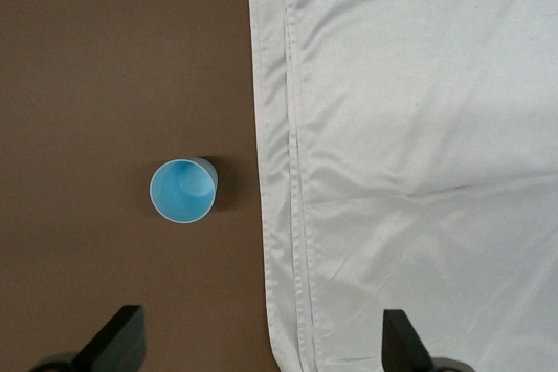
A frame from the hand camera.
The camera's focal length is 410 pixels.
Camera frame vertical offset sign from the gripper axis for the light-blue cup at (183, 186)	up
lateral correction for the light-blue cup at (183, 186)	left by 0.14m
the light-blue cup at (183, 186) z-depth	0.55m
